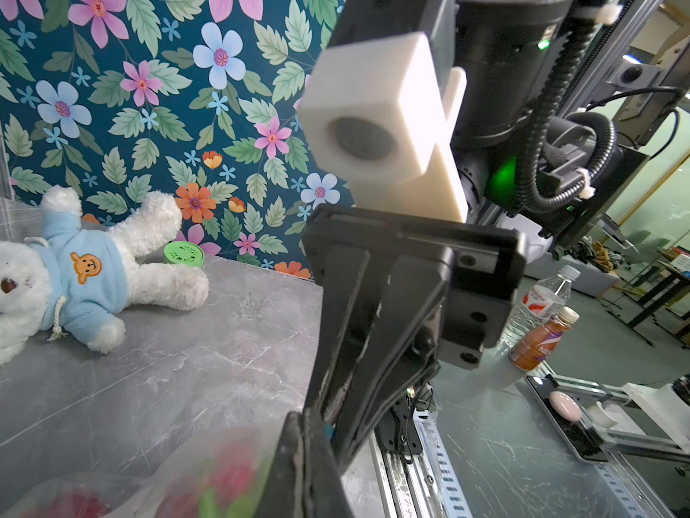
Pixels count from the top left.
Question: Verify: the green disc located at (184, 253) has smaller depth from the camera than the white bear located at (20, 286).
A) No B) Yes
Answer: A

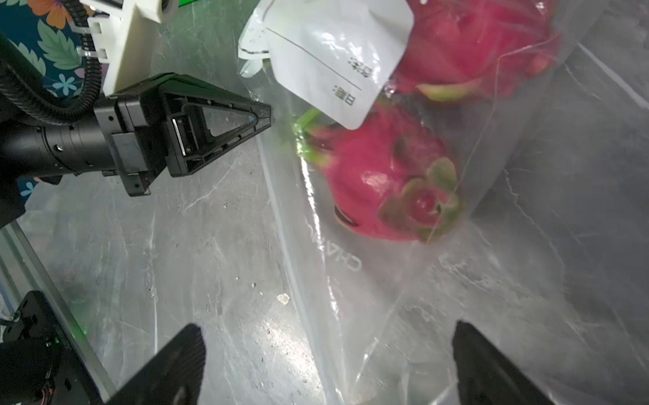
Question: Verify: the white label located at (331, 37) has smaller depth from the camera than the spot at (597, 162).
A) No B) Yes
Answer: B

